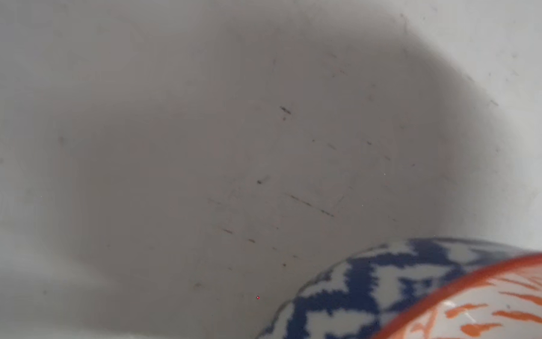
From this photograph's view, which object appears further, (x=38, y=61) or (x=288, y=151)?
(x=288, y=151)

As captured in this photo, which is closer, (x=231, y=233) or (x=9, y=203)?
(x=9, y=203)

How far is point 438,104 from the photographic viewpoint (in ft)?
0.411

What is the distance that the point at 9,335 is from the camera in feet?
0.312

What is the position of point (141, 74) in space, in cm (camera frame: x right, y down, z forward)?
(-2.9, -1.9, 9.1)

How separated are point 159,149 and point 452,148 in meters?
0.092

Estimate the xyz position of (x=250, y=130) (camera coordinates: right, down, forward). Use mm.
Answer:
(-5, -9, 105)

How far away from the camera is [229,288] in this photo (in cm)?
11.6

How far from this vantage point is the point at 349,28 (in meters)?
0.107

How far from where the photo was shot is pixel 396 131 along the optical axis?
122mm

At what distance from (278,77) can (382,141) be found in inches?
1.52

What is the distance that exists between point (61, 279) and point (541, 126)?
15.9 centimetres

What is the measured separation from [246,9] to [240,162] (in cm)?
3.4

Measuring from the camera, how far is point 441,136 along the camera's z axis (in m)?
0.129

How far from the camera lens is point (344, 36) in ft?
0.353

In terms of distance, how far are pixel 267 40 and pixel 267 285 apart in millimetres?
65

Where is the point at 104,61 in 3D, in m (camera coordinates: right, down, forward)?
(-0.036, -0.021, 0.088)

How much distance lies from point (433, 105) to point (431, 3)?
26 mm

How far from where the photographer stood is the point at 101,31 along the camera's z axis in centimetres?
8.6

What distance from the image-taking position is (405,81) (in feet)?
0.389

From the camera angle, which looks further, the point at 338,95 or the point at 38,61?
the point at 338,95
